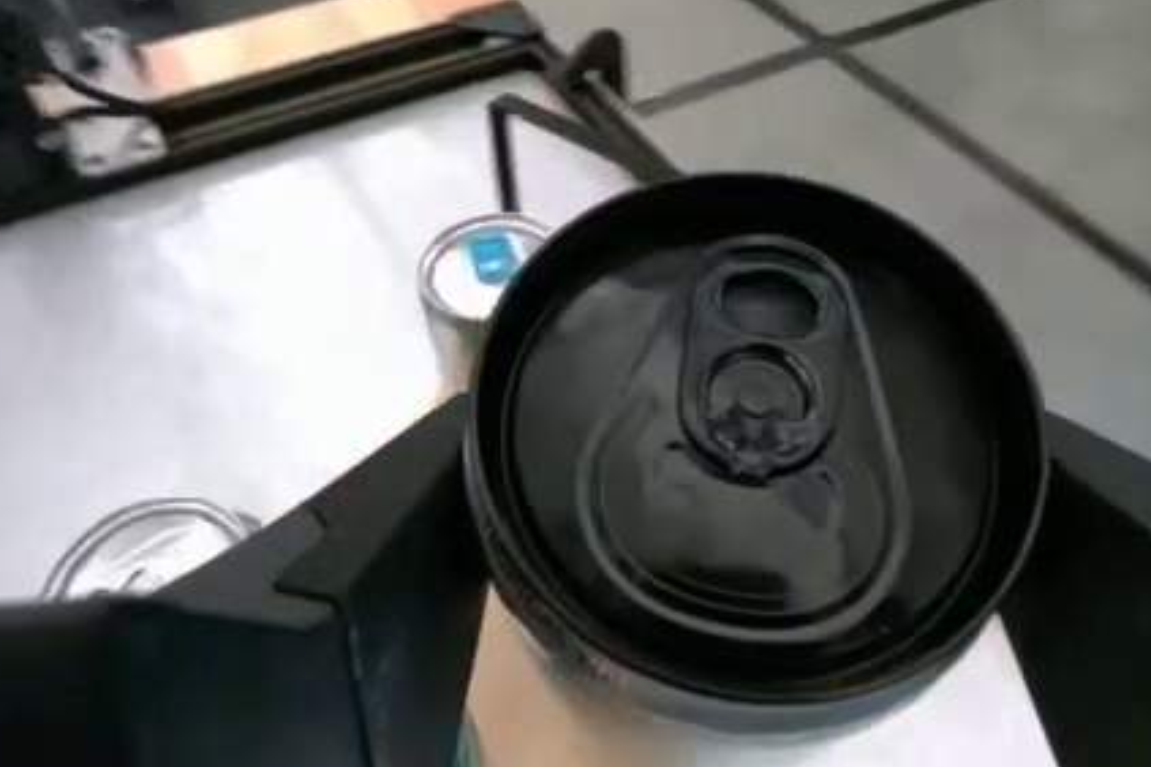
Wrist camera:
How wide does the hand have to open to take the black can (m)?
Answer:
0.057 meters
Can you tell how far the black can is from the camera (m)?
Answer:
0.086 meters
